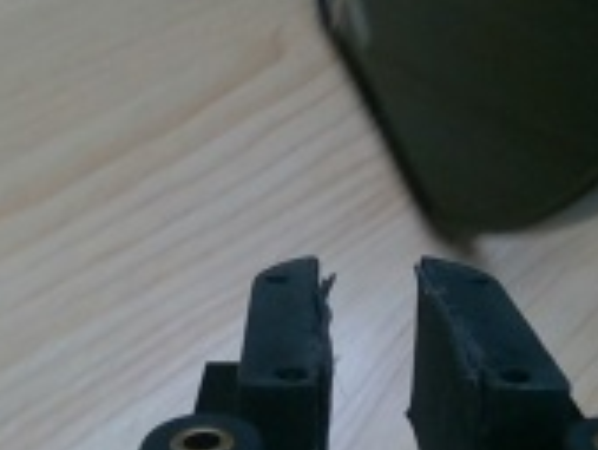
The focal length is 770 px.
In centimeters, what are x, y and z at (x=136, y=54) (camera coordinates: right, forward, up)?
(-5.0, 23.9, 5.2)

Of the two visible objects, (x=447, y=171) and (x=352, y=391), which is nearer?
(x=352, y=391)

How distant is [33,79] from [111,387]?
0.114 meters

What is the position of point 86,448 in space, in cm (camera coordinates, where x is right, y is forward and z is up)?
(-4.1, 14.4, -4.3)

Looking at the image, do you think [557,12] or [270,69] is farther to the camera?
[270,69]

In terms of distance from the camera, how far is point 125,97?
224 mm

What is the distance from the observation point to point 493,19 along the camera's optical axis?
155mm

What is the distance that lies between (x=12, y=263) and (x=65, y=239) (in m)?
0.013

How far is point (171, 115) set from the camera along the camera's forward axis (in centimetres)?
21.8

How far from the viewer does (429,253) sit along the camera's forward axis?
181mm

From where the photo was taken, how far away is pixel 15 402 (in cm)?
15.2

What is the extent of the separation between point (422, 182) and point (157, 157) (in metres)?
0.070

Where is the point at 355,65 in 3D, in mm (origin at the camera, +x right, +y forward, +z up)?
(16, 223, 45)

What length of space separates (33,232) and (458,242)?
0.335 feet

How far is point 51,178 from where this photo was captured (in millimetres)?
199

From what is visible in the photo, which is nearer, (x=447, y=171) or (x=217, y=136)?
(x=447, y=171)

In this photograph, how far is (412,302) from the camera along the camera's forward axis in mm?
170

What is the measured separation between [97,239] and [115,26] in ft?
0.311

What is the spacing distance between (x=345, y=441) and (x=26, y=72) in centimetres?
15.2

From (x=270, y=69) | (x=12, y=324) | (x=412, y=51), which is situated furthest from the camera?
(x=270, y=69)

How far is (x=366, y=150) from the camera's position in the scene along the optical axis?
0.207 meters

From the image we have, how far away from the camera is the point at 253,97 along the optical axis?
22.4 centimetres

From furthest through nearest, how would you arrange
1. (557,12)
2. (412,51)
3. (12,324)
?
(412,51)
(12,324)
(557,12)
